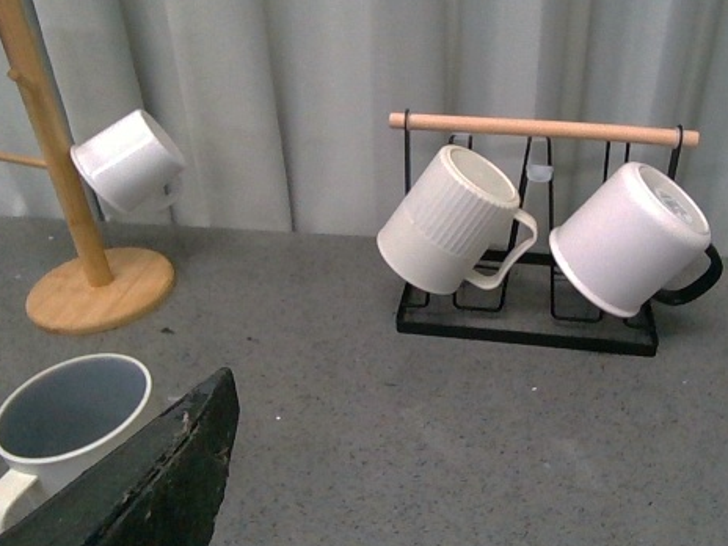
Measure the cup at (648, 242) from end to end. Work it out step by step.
Physical size ~ 10.8 cm
Edges: (588, 298), (693, 201)
Size in the image = sqrt((693 - 588)**2 + (298 - 201)**2) = 143 px
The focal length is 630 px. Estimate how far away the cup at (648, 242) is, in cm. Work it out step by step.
Depth = focal length * physical size / size in the image = 630 * 10.8 / 143 = 47.6 cm
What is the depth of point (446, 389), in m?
0.49
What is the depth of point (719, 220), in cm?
66.8
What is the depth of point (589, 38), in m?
0.61
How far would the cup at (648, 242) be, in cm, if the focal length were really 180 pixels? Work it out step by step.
Depth = focal length * physical size / size in the image = 180 * 10.8 / 143 = 13.6 cm
